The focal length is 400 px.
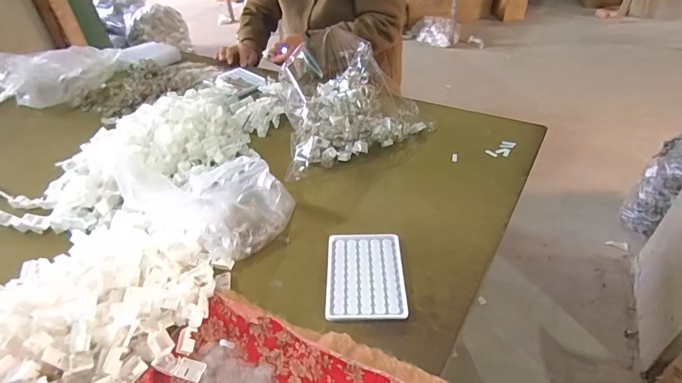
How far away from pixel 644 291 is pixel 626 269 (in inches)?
5.22

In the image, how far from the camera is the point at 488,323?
4.036 ft

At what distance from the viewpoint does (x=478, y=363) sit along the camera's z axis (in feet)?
3.781

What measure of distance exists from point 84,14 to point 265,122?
2191mm

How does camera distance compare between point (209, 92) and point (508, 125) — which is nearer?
point (508, 125)

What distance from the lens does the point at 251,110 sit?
83.1 cm

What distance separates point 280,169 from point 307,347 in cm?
38.1

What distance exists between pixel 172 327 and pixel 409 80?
220.8cm

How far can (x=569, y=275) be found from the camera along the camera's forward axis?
4.453ft

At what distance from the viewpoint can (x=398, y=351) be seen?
423 mm

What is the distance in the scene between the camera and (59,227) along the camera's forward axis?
0.598 m

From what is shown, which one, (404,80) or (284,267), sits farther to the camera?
(404,80)

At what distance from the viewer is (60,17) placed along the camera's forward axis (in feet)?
7.140

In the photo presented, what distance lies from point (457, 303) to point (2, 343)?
47.9 centimetres

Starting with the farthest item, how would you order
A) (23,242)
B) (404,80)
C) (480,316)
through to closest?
1. (404,80)
2. (480,316)
3. (23,242)

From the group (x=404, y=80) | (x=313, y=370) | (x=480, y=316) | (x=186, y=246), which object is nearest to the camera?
(x=313, y=370)

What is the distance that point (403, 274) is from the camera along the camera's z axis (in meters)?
0.505

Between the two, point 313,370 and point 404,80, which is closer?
point 313,370

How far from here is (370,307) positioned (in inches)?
18.34

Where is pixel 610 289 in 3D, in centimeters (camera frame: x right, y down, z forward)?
(88.0, 32.1, 130.1)

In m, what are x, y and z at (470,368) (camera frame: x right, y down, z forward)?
(0.359, 0.493, 1.104)

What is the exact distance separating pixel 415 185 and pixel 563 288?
0.977m

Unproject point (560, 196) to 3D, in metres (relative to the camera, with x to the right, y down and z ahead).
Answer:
(0.869, 0.019, 1.577)
